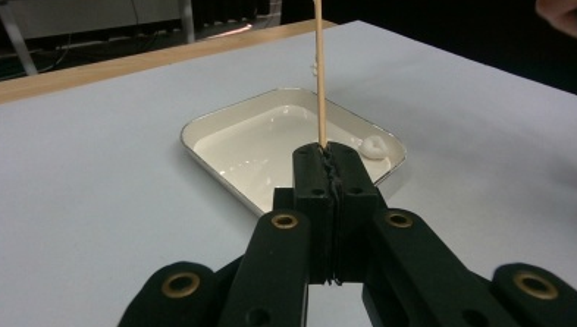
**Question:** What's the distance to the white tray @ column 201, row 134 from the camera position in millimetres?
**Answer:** 284 mm

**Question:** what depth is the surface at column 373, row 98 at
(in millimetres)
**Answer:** 379 mm

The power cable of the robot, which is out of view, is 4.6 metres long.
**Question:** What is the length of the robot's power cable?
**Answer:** The robot's power cable is 4.6 metres long.

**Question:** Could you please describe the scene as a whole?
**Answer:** A black gripper extends from the bottom of the view and grasps a thin wooden stick. Behind it, a shallow, pale tray with a small white lump near its right side rests on a light-coloured surface. The background is mostly dark, and part of a hand appears to be visible at the upper right.

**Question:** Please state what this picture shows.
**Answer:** A black gripper holds a thin wooden stick upright in front of a shallow white tray on a pale table.

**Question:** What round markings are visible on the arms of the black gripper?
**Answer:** Gold-coloured rings

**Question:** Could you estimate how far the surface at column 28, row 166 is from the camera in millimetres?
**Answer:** 245 mm

